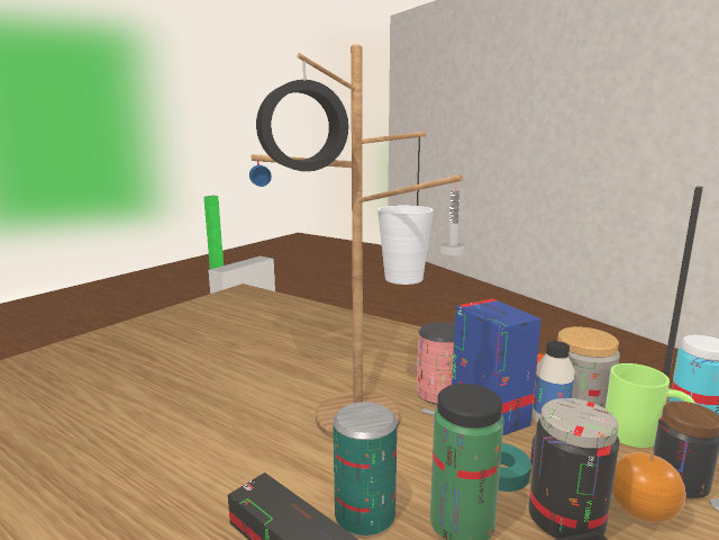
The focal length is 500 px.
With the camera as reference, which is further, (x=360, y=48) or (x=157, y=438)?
(x=157, y=438)

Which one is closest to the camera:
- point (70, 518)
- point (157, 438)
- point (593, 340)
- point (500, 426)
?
point (500, 426)

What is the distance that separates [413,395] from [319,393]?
0.15m

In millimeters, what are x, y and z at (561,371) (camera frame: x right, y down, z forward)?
(277, 140, 689)

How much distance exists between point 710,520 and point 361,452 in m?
0.39

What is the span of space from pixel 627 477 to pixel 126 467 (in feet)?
1.91

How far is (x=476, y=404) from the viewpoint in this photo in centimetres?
48.3

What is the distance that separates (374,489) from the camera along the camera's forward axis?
502mm

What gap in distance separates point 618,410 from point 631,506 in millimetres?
170

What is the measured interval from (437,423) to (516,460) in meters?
0.18

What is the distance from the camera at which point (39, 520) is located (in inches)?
21.39

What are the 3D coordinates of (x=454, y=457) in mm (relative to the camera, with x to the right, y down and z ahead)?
(91, 179, 480)

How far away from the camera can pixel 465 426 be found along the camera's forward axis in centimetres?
47.1

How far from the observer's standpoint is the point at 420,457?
2.119 feet

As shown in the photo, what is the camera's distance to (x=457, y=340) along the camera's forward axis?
0.72 m

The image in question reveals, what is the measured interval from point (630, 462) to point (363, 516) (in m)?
0.29

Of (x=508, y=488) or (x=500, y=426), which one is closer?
(x=500, y=426)

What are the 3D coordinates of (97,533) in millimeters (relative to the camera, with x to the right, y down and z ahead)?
(-274, 275, 525)

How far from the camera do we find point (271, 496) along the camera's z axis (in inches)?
20.59

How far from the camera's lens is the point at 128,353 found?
949 millimetres

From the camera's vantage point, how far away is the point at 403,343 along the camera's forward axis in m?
0.99

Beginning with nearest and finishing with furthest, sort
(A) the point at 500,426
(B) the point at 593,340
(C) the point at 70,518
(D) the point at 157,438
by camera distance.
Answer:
(A) the point at 500,426 < (C) the point at 70,518 < (D) the point at 157,438 < (B) the point at 593,340
